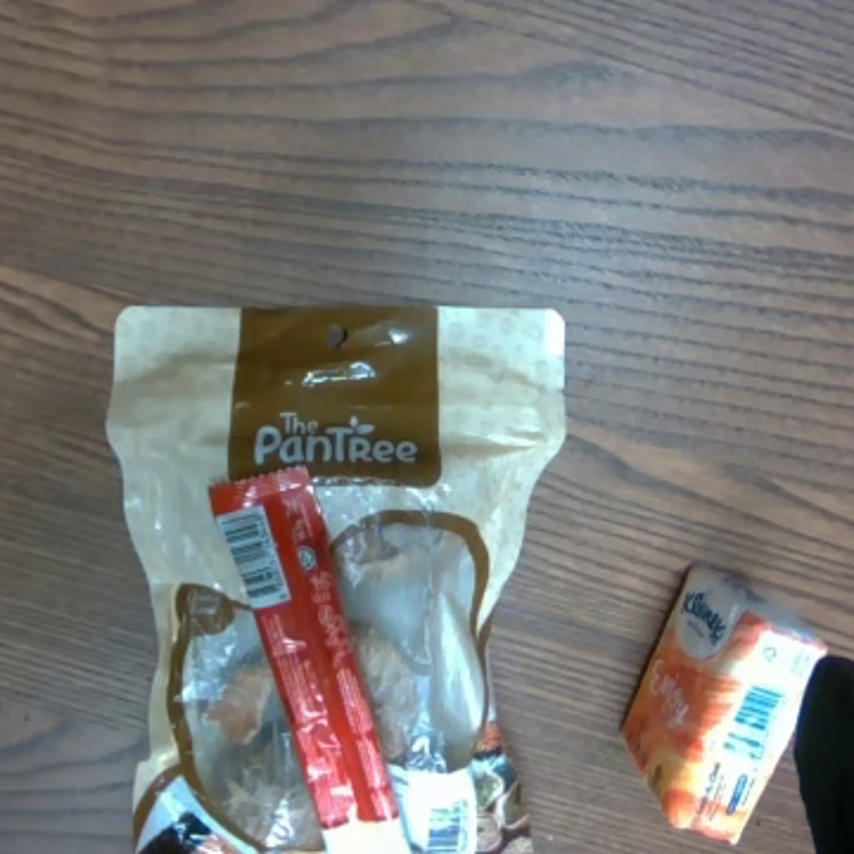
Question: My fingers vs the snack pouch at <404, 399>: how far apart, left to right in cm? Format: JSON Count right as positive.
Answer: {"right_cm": 0.9}

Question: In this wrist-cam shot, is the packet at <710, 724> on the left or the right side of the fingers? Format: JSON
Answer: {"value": "right"}

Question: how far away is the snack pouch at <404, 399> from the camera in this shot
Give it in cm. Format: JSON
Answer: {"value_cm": 26.1}

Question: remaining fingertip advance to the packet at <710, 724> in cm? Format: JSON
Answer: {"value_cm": 10.7}

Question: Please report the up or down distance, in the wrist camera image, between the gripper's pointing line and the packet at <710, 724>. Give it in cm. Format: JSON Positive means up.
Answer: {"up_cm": -12.0}

